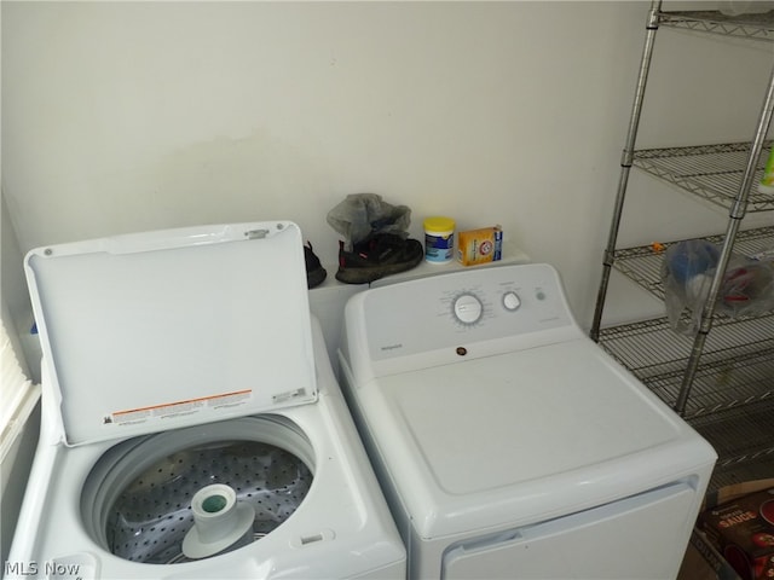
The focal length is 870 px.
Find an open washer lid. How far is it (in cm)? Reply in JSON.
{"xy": [173, 328], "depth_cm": 175.4}
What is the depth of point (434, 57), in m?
2.133
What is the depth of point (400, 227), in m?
2.245
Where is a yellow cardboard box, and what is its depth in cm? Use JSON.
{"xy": [480, 245], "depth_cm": 221.9}
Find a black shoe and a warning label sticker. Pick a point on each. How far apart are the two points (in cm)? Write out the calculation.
Black shoe: pixel (377, 257), depth ≈ 217.0 cm
Warning label sticker: pixel (179, 407), depth ≈ 180.1 cm
Offset in the image plane ≈ 52.1 cm
Depth offset = 217.0 - 180.1 = 36.9 cm
Total distance = √(offset in the image plane² + depth offset²) = √(52.1² + 36.9²) = 63.8 cm
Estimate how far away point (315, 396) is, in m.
1.867
